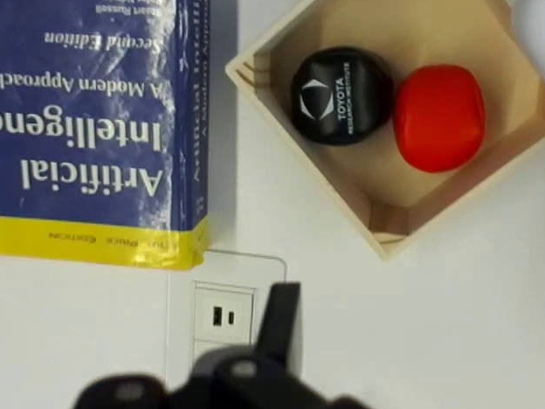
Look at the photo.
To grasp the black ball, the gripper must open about 5.1 centimetres.
